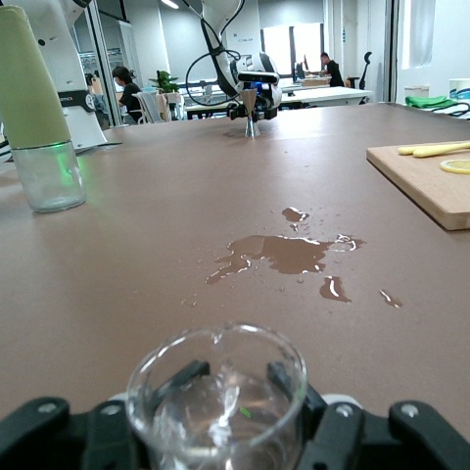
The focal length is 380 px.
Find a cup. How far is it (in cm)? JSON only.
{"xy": [216, 396], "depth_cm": 13.7}
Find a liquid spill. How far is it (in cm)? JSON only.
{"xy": [331, 291], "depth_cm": 25.4}
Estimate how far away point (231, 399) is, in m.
0.137
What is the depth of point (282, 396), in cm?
13.9
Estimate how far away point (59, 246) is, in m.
0.375
